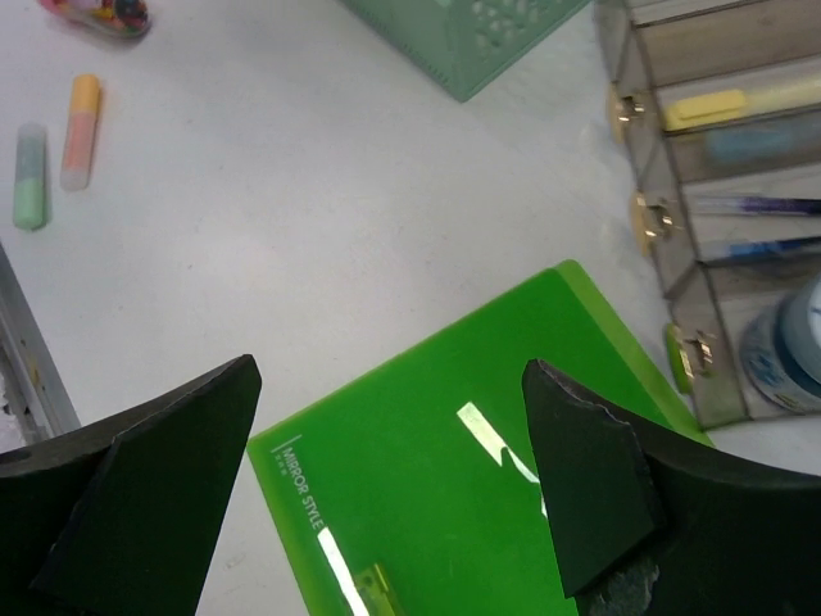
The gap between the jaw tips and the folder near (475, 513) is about 18 centimeters.
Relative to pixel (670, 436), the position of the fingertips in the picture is higher.
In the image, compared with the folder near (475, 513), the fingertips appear higher.
